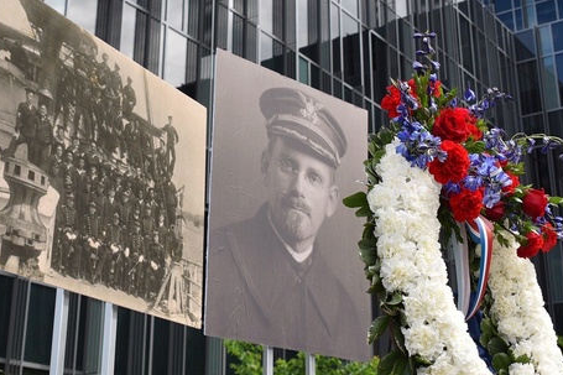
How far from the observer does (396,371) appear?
4.27 metres

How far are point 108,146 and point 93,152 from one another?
17 cm

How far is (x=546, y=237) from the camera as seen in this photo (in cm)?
500

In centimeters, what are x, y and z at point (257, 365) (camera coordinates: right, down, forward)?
(-36, 268, 1456)

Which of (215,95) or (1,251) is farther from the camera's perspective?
(215,95)

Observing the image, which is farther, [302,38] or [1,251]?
[302,38]

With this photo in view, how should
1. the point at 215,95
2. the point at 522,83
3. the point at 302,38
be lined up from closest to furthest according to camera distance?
1. the point at 215,95
2. the point at 302,38
3. the point at 522,83

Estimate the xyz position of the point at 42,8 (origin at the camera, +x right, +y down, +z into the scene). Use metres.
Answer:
(-1.36, -1.02, 5.28)

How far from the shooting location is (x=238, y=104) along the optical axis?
19.9ft

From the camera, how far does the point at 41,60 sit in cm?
525

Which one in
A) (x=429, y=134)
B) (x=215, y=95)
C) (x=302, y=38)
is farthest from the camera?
(x=302, y=38)

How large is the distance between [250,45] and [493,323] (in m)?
14.8

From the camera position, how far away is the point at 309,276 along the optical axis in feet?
21.1

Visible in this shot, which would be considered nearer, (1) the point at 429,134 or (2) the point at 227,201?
(1) the point at 429,134

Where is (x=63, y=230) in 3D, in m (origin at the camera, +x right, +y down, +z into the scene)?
(-1.24, 0.25, 5.39)

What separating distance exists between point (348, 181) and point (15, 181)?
2709mm

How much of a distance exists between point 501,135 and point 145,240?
7.82 ft

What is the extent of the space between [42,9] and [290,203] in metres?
2.10

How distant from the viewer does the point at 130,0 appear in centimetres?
1658

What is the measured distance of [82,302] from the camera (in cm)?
1476

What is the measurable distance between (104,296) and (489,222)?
2.28m

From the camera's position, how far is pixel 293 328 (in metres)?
6.23

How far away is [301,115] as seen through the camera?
21.6 feet
